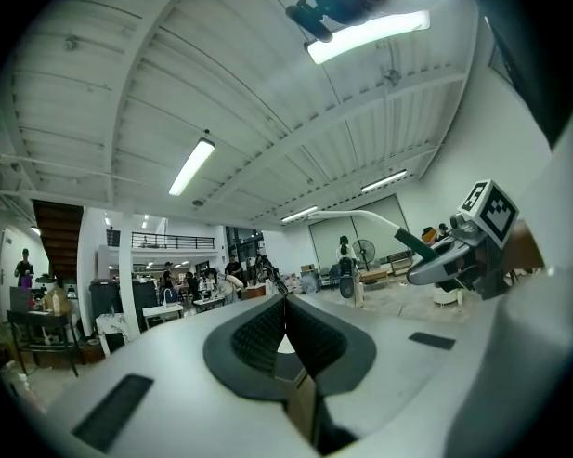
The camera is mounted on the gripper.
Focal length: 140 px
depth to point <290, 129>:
1.59 m.
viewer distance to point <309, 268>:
4.94 m.
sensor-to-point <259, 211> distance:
4.09 m.
